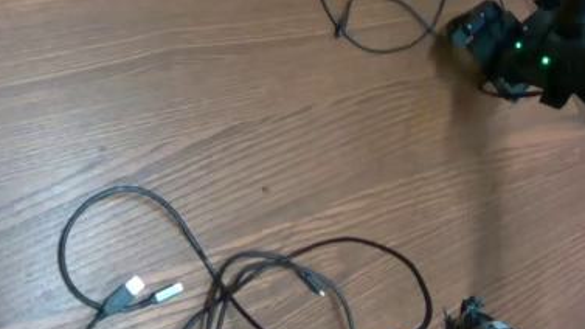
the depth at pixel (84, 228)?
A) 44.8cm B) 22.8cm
A) 44.8cm
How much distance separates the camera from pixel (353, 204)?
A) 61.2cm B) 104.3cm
A) 61.2cm
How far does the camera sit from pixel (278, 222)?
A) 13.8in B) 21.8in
B) 21.8in
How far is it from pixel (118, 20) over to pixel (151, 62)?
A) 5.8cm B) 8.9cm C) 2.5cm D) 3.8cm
A) 5.8cm
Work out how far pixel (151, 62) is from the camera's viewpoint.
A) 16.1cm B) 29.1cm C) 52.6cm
C) 52.6cm
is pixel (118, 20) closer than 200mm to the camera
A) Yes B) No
B) No
